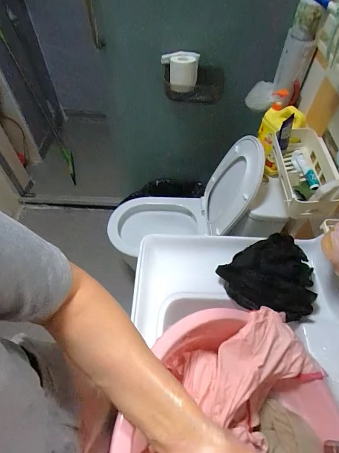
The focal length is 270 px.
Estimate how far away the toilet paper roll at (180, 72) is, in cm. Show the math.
Opposite edges: (180, 50), (180, 93)
True size ~ 15.7 cm
Size in pixels = 93 - 50 = 43 px
Depth = focal length * true size / size in pixels = 270 * 15.7 / 43 = 98.6 cm
